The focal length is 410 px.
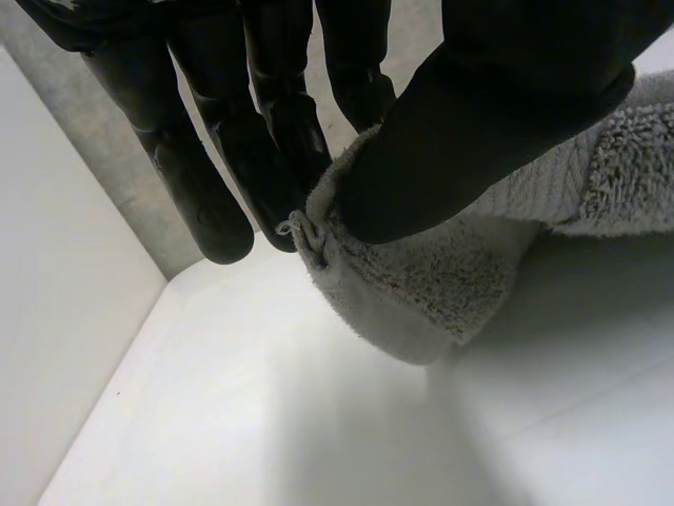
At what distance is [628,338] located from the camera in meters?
0.193

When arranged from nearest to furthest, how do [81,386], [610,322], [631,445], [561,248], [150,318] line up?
1. [631,445]
2. [610,322]
3. [561,248]
4. [81,386]
5. [150,318]

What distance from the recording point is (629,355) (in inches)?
7.30

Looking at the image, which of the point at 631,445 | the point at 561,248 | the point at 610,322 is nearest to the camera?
the point at 631,445

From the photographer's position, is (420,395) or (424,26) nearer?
(420,395)

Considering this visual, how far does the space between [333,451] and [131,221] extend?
0.573 metres

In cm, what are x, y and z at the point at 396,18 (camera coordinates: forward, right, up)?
(60.5, 8.6, 35.1)

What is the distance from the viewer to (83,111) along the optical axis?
59.4 cm

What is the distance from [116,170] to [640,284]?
2.173ft

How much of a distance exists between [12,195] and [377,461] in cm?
46.3

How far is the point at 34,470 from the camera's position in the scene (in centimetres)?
30.6

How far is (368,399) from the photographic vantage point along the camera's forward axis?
0.765 feet

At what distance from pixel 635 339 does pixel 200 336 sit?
360mm

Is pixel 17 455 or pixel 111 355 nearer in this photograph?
pixel 17 455

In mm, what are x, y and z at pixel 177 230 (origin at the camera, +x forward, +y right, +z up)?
(671, -261, 43)

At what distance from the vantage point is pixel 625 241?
10.11 inches

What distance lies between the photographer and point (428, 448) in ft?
0.618

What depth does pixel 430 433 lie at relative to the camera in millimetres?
195

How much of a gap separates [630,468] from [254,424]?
196mm

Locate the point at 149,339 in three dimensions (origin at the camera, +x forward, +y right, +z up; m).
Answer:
(0.482, -0.221, -0.098)

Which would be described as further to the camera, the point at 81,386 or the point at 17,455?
the point at 81,386

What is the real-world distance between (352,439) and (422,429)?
0.038 m

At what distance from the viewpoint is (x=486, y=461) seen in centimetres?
17.1
